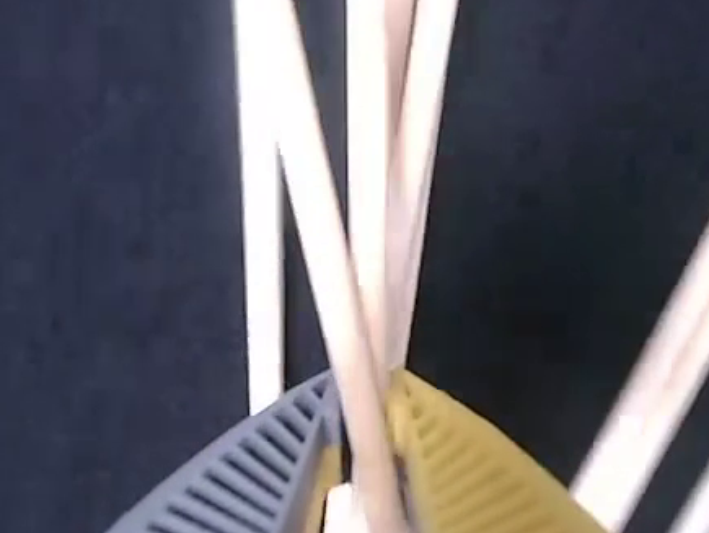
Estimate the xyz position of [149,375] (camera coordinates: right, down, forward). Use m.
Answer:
(-0.038, 0.020, 0.138)

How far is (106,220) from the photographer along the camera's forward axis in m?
0.13

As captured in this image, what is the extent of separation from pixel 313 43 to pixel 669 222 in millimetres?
64

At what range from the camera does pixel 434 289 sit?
12.8 centimetres

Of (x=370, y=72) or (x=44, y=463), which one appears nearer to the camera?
(x=370, y=72)

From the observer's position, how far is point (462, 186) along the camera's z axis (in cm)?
12.0

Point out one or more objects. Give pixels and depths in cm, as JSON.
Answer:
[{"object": "black cloth", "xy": [54, 139], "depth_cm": 12.2}]

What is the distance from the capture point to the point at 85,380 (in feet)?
0.46

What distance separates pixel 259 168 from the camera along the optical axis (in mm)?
122

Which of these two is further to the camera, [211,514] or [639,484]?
[639,484]

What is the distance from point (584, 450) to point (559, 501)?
0.04 meters

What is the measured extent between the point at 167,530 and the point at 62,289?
0.183 ft

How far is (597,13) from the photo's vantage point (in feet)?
0.35

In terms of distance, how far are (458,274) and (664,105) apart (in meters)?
0.04

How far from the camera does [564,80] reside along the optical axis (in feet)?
0.37

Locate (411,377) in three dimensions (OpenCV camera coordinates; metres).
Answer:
(0.010, 0.019, 0.127)

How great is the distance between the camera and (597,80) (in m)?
0.11
